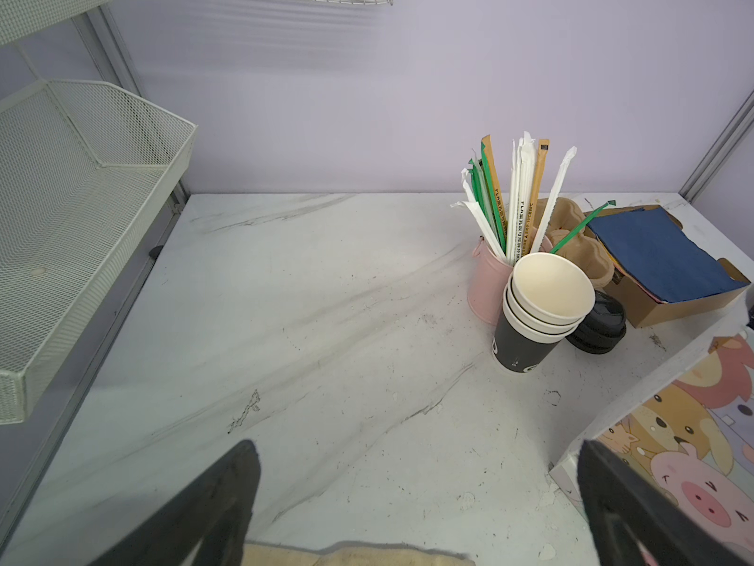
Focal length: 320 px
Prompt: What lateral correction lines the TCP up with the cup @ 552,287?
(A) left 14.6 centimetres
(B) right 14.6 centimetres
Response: B

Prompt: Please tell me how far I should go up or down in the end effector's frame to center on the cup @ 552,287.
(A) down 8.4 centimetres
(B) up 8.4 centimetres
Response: A

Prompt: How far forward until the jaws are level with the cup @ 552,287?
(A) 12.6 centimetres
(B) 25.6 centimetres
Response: B

